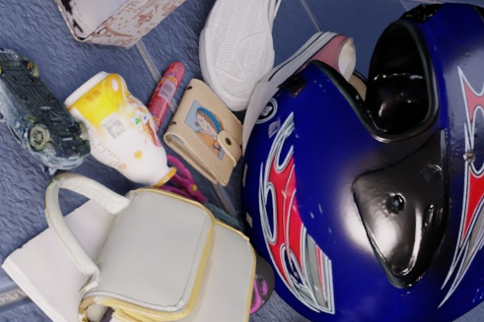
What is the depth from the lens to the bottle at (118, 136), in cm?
78.0
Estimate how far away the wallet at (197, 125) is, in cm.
93.6
